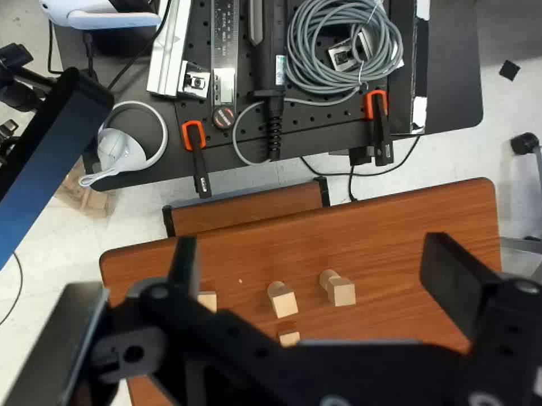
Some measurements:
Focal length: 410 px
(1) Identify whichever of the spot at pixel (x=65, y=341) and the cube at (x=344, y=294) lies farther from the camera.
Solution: the cube at (x=344, y=294)
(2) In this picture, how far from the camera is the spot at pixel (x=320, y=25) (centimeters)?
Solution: 56.2 cm
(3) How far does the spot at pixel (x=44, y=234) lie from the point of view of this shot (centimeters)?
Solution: 128.0 cm
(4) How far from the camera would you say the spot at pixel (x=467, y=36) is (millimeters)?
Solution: 626 mm
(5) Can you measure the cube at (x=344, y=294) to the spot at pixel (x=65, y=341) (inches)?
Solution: 20.5 in
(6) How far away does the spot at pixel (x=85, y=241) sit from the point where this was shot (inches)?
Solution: 51.6 in
